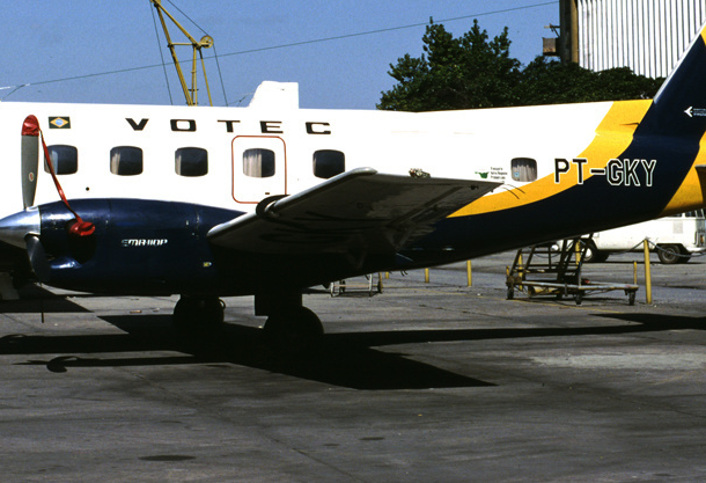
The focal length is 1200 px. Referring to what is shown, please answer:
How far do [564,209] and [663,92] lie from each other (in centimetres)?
295

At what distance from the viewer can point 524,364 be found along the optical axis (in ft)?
52.2

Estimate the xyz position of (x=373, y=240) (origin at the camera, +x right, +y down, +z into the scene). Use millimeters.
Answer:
(256, -18, 15393)

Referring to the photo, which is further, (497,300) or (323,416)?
(497,300)

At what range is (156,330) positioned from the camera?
19.9 metres

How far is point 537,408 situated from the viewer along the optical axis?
12252mm

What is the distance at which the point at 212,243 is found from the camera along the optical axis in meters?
15.4

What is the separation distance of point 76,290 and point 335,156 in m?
4.59

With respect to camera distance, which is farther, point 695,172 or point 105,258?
point 695,172

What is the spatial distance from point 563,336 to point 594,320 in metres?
2.87

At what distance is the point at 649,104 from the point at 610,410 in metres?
8.50

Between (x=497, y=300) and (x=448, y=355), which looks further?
(x=497, y=300)

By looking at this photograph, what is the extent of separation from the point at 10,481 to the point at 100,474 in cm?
65

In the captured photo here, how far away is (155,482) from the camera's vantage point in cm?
868

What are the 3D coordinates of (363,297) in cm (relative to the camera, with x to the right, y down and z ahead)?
(25, 129, 2809)

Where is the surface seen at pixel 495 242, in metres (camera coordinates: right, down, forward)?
(2.10, 0.01, 17.78)

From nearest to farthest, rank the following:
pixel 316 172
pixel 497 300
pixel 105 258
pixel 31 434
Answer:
pixel 31 434, pixel 105 258, pixel 316 172, pixel 497 300

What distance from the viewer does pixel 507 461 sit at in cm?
955

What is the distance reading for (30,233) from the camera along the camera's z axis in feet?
47.7

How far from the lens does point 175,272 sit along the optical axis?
15.2 metres

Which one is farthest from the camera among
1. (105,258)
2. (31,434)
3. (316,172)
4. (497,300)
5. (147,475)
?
(497,300)

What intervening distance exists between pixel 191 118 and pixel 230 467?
28.0 ft

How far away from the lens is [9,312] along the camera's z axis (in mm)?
23713
